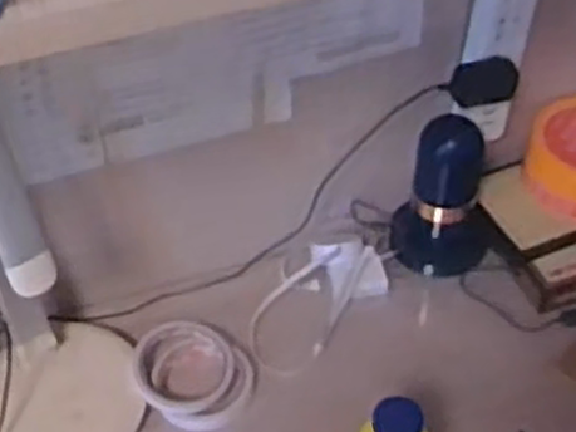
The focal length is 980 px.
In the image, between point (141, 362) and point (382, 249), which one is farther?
point (382, 249)

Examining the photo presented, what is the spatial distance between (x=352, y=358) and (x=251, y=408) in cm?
10.2

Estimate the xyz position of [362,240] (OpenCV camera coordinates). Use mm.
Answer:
(72, 24, 967)

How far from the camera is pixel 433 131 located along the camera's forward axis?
0.891 m

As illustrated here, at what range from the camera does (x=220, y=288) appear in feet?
3.037

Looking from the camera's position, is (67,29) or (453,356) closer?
(67,29)

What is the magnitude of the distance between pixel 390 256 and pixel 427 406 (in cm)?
16.9

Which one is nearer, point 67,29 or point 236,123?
point 67,29

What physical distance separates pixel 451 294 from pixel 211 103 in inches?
12.14

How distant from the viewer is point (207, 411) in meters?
0.859

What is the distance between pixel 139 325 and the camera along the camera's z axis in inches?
36.74

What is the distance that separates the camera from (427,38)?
86.4 centimetres

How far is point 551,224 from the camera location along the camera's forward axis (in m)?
0.963

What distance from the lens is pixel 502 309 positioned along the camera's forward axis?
94.2cm

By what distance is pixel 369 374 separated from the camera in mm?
869

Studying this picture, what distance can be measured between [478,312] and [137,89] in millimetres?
389

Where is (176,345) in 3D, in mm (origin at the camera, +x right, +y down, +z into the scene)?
(-103, 120, 899)

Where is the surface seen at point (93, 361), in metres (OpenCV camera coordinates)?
(-0.171, 0.127, 0.850)

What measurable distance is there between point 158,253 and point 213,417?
0.523ft

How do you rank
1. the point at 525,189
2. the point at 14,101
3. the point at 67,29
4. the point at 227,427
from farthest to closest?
the point at 525,189
the point at 227,427
the point at 14,101
the point at 67,29

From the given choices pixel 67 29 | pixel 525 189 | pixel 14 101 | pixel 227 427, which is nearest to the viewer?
pixel 67 29

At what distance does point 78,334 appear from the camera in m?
0.885

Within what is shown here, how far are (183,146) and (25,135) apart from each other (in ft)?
0.461
